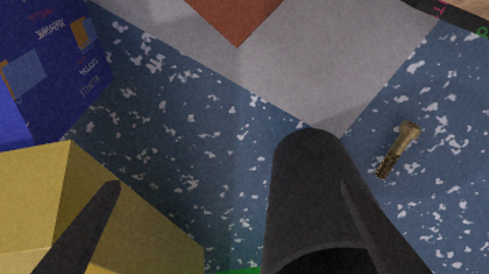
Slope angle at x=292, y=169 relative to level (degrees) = 84
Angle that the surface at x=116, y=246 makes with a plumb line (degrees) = 0
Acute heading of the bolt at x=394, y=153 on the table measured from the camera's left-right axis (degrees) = 69
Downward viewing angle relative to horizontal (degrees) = 60
